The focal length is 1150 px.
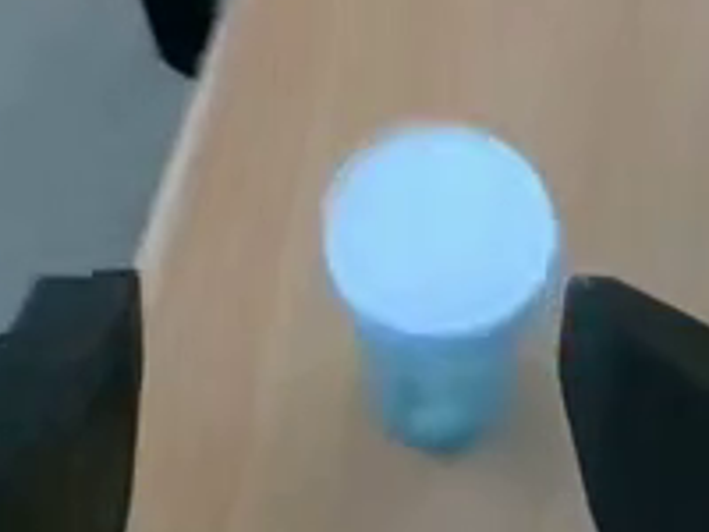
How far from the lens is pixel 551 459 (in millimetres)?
190

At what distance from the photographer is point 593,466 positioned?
10.3 centimetres

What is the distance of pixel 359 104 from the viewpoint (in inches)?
8.11

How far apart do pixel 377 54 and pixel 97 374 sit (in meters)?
0.136

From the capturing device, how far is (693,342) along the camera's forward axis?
93mm

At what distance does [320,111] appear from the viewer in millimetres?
206

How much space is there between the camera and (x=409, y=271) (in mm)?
130

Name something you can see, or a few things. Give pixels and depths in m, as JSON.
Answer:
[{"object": "blue bottle", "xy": [437, 281], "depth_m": 0.129}]

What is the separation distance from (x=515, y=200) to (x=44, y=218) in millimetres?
1218

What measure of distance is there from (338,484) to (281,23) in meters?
0.084

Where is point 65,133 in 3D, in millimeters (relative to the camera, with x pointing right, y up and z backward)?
(-342, 157, -1329)

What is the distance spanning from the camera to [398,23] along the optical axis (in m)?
0.211

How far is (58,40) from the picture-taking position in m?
1.375

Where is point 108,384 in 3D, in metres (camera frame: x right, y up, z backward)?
(-0.018, -0.009, -0.085)

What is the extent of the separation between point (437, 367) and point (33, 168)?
4.070ft
